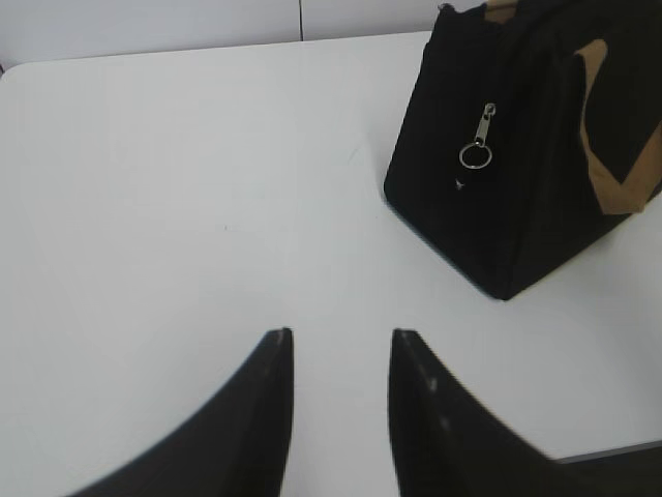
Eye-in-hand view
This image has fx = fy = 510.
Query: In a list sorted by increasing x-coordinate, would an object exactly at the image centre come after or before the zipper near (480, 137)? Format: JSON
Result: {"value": "before"}
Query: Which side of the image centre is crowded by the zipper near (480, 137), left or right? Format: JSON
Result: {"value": "right"}
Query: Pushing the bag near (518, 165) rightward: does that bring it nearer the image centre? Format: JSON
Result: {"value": "no"}
